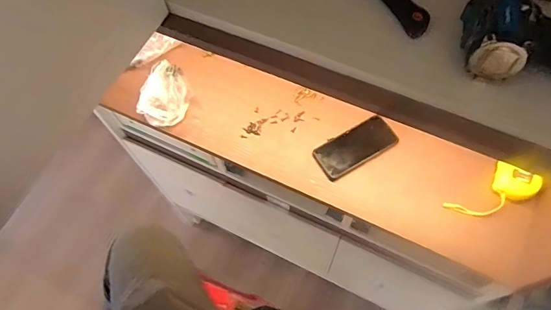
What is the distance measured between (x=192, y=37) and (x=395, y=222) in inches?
20.38

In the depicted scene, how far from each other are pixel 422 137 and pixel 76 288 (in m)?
1.956

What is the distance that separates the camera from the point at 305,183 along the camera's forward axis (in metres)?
0.822

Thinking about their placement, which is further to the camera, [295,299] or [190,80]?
[295,299]

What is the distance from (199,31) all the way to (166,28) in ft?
0.148

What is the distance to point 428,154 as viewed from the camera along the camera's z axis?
828mm

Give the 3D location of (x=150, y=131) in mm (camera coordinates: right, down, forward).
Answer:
(-334, -63, 1084)

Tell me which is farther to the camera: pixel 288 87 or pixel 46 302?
pixel 46 302

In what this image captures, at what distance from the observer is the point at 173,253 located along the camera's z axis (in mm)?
832

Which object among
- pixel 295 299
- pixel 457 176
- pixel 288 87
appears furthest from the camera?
pixel 295 299

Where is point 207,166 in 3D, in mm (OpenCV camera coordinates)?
(-176, 31, 1047)

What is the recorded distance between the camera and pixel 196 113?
917mm

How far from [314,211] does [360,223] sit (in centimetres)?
11.4

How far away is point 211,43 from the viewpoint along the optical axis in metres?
0.566

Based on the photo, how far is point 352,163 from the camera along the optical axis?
0.828 m

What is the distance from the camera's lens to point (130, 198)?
2.162 m

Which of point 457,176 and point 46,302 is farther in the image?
point 46,302

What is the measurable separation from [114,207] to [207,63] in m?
1.433

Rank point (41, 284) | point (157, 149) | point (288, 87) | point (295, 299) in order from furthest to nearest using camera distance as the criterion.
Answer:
point (41, 284) → point (295, 299) → point (157, 149) → point (288, 87)

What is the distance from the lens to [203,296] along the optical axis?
0.822 metres

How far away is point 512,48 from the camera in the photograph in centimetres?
38.9

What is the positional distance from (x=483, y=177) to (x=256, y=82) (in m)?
0.528

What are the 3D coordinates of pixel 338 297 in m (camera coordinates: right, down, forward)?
(0.263, 0.597, 1.711)
